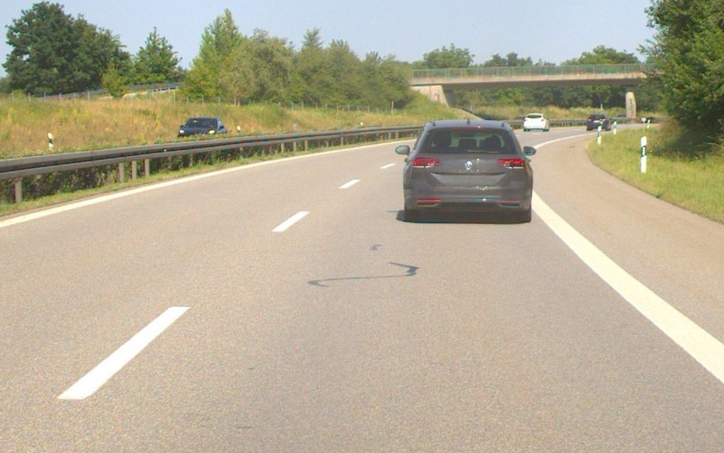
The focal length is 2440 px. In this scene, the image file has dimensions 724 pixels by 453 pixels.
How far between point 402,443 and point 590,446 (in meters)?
0.86

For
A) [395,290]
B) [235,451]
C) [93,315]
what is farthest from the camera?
[395,290]

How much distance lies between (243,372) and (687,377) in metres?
2.55

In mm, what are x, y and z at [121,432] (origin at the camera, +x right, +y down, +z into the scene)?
(-1123, 956, 11460)

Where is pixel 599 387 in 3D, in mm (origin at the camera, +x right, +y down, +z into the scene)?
(1312, 881, 13477)

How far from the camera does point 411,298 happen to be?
19.6 meters

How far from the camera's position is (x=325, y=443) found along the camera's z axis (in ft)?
36.3

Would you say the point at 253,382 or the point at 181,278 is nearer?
the point at 253,382

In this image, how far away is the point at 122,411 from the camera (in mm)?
12139

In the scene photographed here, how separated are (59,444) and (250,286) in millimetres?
9574

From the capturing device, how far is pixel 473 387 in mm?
13364

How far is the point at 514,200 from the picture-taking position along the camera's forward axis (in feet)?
102

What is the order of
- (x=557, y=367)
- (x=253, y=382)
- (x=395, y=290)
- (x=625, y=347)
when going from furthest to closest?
1. (x=395, y=290)
2. (x=625, y=347)
3. (x=557, y=367)
4. (x=253, y=382)

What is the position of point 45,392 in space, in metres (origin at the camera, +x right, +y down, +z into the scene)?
(-1.67, 0.87, 12.95)

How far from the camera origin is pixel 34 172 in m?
40.7

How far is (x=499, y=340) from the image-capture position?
16.2 m

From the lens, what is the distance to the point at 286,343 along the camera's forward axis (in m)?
15.8

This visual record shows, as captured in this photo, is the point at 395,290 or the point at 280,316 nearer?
the point at 280,316

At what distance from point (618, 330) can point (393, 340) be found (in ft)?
5.95

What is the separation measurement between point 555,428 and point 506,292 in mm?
8419

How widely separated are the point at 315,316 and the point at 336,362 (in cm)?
335

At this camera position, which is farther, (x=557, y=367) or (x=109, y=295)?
(x=109, y=295)

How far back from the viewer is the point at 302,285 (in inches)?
817
